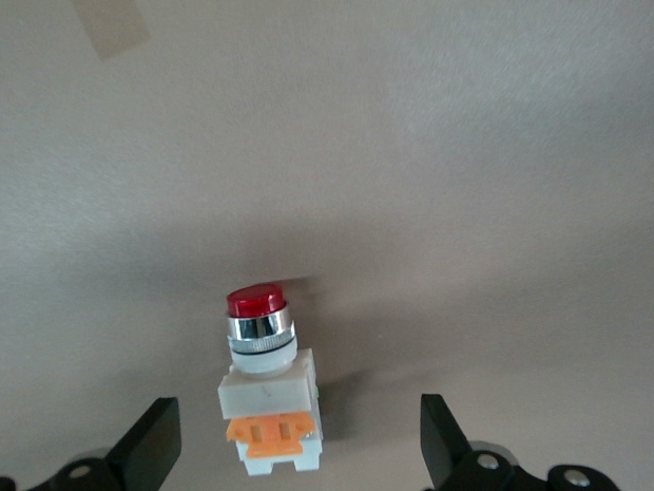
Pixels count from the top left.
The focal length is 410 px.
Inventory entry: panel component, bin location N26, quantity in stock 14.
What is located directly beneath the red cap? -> A shiny silver metal collar.
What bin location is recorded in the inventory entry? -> The recorded bin location is N26.
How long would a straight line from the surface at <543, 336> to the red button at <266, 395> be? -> 12.6 cm
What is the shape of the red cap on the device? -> Round, like a short cylinder.
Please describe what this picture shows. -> The picture shows a push-button or indicator-light component with a red cap, a silver collar, and a white and orange body on a plain greyish surface, with two black gripper fingers at the lower edges.
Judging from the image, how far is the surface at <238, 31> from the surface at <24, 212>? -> 12.2 cm
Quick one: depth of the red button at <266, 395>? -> 16.4 cm
